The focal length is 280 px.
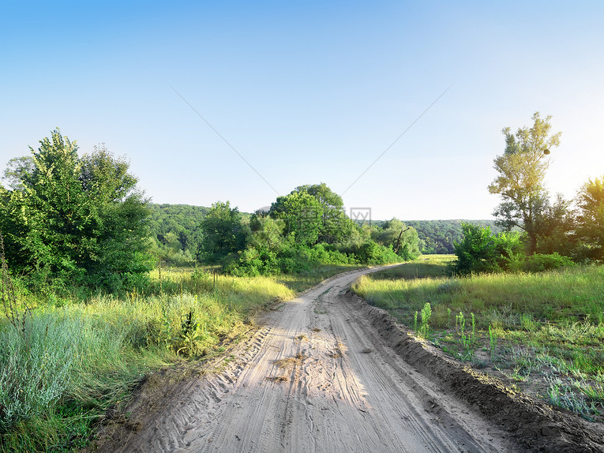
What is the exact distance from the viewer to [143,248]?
1339 centimetres

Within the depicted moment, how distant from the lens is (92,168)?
81.7 feet

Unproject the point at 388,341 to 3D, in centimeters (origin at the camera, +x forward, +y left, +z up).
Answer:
(760, -239, -315)

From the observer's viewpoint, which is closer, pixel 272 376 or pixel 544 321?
pixel 272 376

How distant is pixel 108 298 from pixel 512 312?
45.5 ft

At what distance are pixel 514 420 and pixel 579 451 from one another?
739mm

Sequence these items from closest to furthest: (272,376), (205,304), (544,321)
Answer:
(272,376)
(544,321)
(205,304)

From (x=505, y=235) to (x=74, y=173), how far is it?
26945mm

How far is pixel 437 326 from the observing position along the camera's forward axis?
8181 mm

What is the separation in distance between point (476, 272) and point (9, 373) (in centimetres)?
2427

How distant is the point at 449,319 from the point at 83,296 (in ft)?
41.6

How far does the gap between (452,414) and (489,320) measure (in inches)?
212

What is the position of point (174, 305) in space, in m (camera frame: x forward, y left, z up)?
(8.01, 3.55, -2.24)

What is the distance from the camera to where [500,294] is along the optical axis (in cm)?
1010

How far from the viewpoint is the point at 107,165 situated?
84.9 ft

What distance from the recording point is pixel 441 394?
435 centimetres

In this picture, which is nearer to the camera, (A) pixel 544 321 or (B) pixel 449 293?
(A) pixel 544 321

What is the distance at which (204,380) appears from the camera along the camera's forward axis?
15.8 ft

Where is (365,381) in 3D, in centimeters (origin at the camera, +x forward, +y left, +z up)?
(497, -115, -277)

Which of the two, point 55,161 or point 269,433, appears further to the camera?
point 55,161

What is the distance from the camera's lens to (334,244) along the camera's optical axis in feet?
153

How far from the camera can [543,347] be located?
543 centimetres

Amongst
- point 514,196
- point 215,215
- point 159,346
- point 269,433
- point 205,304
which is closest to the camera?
point 269,433
